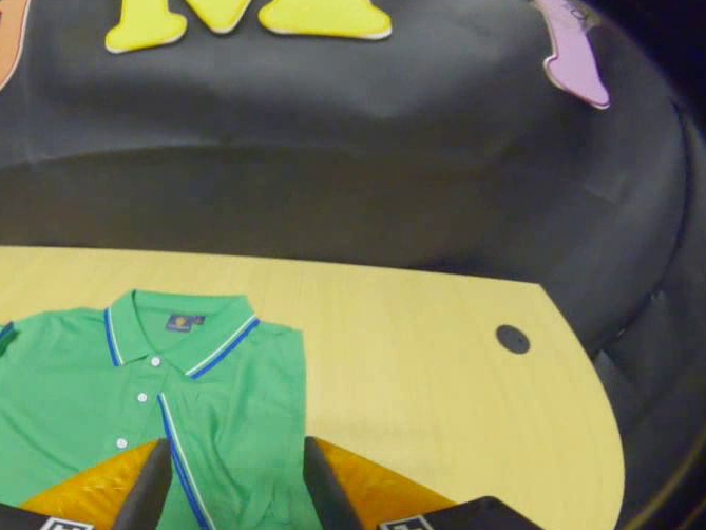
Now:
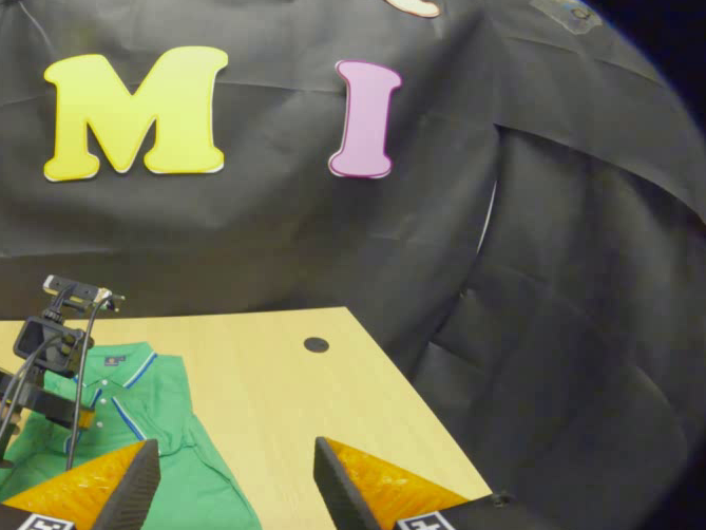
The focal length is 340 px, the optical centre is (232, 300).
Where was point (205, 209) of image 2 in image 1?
[363, 88]
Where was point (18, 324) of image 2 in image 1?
[65, 252]
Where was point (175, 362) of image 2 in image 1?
[288, 340]
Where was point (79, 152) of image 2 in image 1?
[156, 13]
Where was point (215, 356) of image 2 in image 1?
[357, 337]
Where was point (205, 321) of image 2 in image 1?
[347, 275]
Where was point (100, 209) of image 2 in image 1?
[188, 81]
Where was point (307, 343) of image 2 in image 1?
[500, 334]
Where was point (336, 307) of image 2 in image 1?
[532, 285]
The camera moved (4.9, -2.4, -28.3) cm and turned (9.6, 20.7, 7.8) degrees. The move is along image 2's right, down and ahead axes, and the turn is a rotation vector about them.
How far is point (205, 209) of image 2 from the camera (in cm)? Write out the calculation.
Same point in image 1: (363, 88)
Lens distortion: too large to triangulate
Depth by eye ≈ 65.1 cm
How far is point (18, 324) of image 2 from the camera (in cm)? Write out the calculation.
Same point in image 1: (65, 252)
Lens distortion: too large to triangulate
Depth by eye ≈ 69.3 cm
